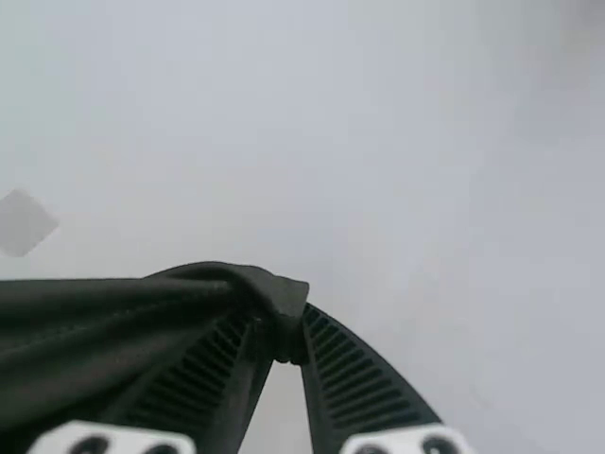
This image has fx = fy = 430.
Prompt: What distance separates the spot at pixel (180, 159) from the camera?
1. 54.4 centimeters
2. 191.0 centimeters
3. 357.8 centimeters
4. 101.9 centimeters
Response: 1

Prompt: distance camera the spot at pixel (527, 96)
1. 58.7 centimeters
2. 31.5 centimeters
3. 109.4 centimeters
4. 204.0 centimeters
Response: 1

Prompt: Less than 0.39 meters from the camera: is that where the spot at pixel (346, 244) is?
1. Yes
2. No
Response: 2

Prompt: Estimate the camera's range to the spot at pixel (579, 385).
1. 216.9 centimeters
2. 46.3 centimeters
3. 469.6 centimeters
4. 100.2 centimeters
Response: 2

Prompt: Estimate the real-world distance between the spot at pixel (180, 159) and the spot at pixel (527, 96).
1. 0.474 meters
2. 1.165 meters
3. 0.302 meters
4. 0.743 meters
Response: 1

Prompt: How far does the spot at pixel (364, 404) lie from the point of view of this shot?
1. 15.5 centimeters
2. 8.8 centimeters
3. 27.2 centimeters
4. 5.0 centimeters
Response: 2

